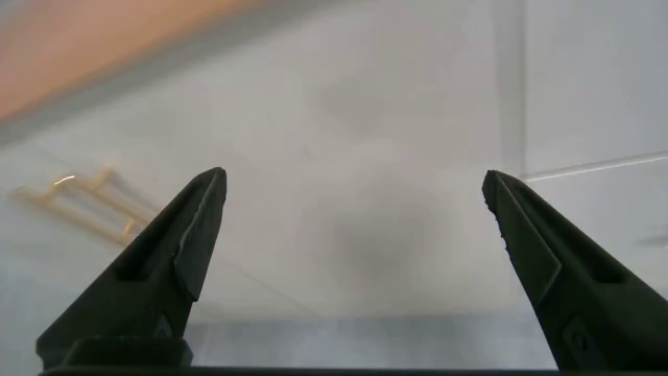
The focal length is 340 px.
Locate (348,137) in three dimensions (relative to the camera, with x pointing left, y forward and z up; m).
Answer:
(-0.011, 0.241, 0.035)

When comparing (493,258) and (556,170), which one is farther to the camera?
(493,258)

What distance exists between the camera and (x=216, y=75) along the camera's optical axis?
20.2 centimetres

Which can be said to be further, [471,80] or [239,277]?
[239,277]

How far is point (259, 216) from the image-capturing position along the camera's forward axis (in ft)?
1.136

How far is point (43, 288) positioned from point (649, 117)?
912mm

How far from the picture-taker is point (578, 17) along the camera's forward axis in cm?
16.5

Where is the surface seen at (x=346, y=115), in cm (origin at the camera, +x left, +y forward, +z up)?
(-0.9, 22.4, 4.7)

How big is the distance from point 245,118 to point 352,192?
0.115 meters

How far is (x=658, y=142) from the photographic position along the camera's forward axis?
23.1 centimetres

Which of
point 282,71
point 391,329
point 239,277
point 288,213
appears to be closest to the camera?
point 282,71

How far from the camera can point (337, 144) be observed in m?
0.248

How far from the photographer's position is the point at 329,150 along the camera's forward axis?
25.4 centimetres

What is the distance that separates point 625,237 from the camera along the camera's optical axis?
0.341 m

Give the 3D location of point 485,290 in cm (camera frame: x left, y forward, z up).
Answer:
(-22.2, 49.0, -15.0)

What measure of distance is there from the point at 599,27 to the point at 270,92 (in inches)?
7.01

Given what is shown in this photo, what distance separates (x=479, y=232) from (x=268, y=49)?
0.899ft

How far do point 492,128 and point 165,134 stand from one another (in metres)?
0.230

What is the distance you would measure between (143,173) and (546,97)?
309mm

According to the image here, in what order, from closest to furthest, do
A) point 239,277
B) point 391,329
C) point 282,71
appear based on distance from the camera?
point 282,71
point 239,277
point 391,329

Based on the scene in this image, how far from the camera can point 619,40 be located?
17.3cm

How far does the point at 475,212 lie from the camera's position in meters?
0.317

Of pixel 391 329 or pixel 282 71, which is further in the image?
pixel 391 329
